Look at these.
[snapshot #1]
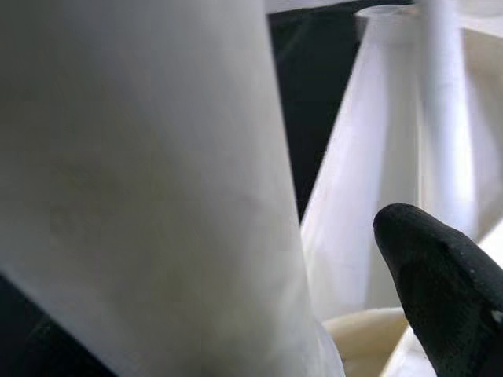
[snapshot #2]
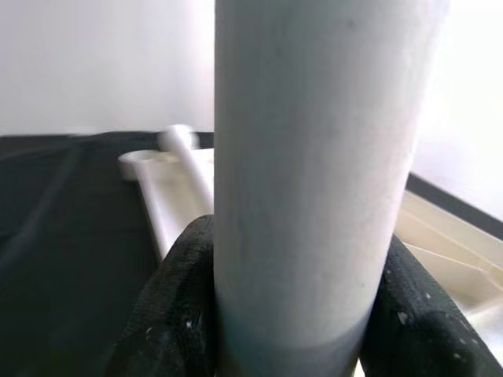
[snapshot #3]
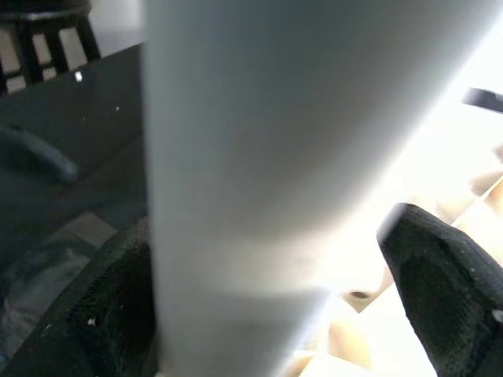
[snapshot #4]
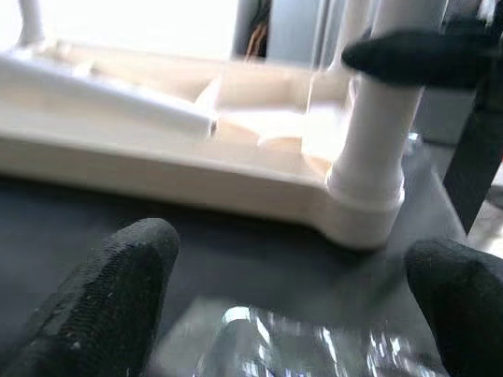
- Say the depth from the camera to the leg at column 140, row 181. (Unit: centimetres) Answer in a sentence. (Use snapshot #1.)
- From where the picture was taken, the leg at column 140, row 181 is about 8.1 centimeters away.
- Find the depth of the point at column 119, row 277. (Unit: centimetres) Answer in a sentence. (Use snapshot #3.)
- Along the camera's viewing axis, the point at column 119, row 277 is 6.6 centimeters out.
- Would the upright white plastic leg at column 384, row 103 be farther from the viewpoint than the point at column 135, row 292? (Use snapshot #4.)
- Yep.
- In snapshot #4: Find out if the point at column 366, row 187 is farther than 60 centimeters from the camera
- Nope.
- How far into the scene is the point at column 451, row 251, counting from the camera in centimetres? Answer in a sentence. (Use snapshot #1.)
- The distance from the camera to the point at column 451, row 251 is 6.8 centimeters.
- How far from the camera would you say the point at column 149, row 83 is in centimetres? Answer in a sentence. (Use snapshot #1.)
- From the lens, the point at column 149, row 83 is about 8.9 centimeters away.
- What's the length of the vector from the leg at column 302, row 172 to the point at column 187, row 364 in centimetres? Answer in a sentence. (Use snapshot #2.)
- As the crow flies, the leg at column 302, row 172 to the point at column 187, row 364 is 4.0 centimeters.
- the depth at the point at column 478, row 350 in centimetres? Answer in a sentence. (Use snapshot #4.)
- The distance from the camera to the point at column 478, row 350 is 7.1 centimeters.
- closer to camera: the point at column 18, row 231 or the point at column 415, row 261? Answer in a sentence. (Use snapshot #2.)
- In the depth comparison of the point at column 18, row 231 and the point at column 415, row 261, the closer one is the point at column 415, row 261.
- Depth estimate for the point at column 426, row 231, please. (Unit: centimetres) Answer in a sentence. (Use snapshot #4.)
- The camera is separated from the point at column 426, row 231 by 32.7 centimeters.
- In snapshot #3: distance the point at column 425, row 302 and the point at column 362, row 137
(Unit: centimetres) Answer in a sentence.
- Going straight from the point at column 425, row 302 to the point at column 362, row 137 covers 4.5 centimeters.
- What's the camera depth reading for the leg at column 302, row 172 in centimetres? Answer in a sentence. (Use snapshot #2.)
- The leg at column 302, row 172 sits 5.3 centimeters from the camera.
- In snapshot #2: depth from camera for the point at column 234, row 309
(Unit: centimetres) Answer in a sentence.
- Looking through the camera, the point at column 234, row 309 is about 6.1 centimeters away.
